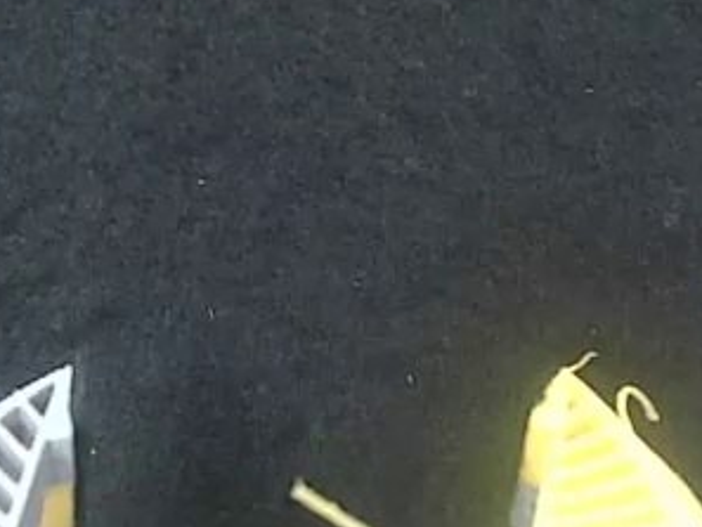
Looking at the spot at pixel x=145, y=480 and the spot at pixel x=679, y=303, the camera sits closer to the spot at pixel x=145, y=480.
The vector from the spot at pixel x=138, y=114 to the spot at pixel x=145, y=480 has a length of 7 cm.
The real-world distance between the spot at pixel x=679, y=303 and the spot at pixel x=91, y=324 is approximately 10 cm.
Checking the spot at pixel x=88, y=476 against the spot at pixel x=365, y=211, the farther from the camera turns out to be the spot at pixel x=365, y=211.
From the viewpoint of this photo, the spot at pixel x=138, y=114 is 19 cm away.
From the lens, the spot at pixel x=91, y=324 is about 17 cm away.
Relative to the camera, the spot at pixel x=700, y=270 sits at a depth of 21 cm.
